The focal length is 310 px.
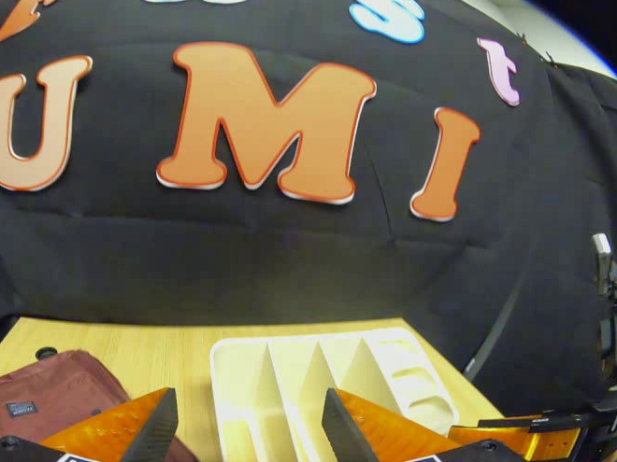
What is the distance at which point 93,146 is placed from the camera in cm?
40.2

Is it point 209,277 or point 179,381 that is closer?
point 179,381

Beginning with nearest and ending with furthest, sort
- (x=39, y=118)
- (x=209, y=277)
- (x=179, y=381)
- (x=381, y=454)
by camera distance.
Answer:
(x=381, y=454), (x=39, y=118), (x=179, y=381), (x=209, y=277)

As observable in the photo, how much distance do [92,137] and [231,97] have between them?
251 millimetres

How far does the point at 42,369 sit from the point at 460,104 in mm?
1005

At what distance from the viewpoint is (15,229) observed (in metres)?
0.40

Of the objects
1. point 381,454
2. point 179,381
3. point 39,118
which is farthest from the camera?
point 179,381

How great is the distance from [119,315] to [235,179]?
1.511 ft

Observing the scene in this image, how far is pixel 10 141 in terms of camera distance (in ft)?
1.06

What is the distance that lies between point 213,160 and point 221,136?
0.05 metres

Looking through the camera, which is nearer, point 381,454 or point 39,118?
point 381,454

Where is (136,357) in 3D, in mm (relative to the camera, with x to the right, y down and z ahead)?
(-362, 305, 508)

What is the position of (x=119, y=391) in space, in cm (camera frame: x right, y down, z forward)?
(-27.5, 26.9, 31.8)

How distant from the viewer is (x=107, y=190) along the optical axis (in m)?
0.44

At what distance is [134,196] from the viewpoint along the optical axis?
18.29 inches

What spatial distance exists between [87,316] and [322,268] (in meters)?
0.59

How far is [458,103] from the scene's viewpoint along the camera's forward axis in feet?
1.84

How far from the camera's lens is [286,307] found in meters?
0.71

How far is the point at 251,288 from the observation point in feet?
2.13

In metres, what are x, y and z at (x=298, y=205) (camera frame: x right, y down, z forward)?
(-0.018, -0.056, 0.582)

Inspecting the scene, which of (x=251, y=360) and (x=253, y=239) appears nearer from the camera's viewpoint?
(x=251, y=360)

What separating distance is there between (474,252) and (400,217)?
1.119 feet

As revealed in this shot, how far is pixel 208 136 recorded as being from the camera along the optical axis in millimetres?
467
